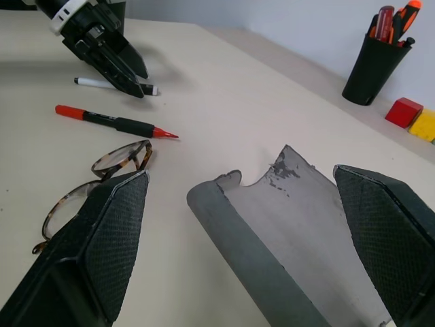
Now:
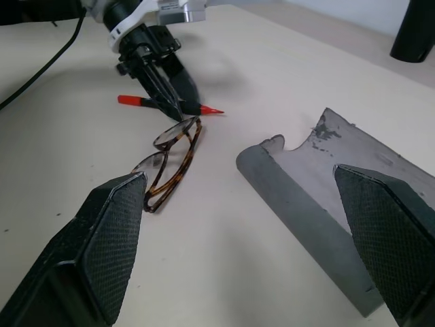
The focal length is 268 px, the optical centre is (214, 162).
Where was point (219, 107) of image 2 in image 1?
[173, 131]
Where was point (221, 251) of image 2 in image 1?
[160, 311]
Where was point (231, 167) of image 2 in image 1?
[182, 204]
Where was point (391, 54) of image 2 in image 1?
[343, 95]
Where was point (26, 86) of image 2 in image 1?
out of view
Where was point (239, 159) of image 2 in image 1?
[191, 194]
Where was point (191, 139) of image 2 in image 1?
[138, 165]
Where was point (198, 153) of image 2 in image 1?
hidden
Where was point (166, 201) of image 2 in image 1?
hidden
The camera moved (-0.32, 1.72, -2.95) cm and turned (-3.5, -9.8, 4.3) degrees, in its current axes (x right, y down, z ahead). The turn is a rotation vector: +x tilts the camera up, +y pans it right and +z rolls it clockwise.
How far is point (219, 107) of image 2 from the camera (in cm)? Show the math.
In image 1: (173, 131)
Lens distortion: small
Without the rotation = (173, 131) rotated by (3.5, 9.8, -4.3) degrees = (216, 116)
Shift in y = 116 - 107 = 9 px, too small to triangulate
Depth by eye ≈ 35.6 cm
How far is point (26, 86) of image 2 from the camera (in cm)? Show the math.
In image 1: out of view, so can't triangulate
Depth by eye ≈ 37.6 cm
